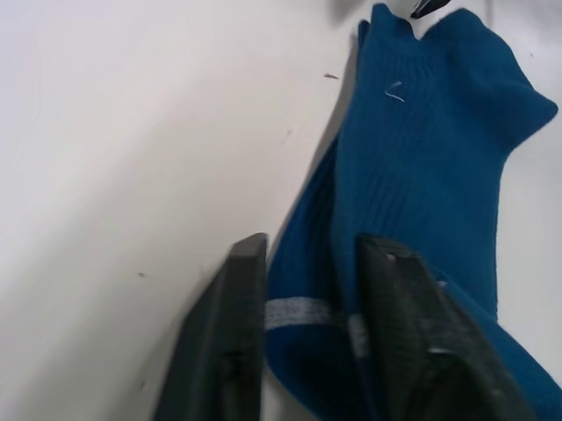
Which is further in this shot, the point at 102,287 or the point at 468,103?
the point at 468,103

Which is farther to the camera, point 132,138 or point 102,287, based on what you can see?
point 132,138

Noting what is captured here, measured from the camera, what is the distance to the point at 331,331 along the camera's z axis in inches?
3.42

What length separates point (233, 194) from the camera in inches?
4.73

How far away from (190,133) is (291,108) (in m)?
0.045

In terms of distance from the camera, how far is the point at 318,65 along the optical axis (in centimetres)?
16.7

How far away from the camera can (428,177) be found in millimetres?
125

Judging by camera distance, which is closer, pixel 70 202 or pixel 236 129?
pixel 70 202

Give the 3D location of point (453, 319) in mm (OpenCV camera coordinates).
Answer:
(31, 20, 61)

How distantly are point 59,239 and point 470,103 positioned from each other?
0.549ft

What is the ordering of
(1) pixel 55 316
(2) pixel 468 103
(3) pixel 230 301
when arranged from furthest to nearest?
(2) pixel 468 103, (1) pixel 55 316, (3) pixel 230 301

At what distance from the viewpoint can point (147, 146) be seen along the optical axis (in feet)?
0.400

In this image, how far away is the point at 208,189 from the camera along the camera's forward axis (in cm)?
11.9

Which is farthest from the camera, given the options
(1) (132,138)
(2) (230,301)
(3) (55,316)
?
(1) (132,138)

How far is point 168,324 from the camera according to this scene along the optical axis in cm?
9.5

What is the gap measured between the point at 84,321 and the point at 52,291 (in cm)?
1.2

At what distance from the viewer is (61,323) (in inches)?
3.53

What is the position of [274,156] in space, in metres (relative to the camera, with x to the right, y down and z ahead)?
(-0.002, -0.020, 0.132)

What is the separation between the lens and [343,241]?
0.095 meters

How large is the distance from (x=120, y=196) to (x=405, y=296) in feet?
0.292

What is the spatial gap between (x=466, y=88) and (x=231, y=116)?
10.7 centimetres

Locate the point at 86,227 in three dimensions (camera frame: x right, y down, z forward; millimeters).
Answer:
(-57, 5, 103)

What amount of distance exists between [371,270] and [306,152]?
0.071 meters
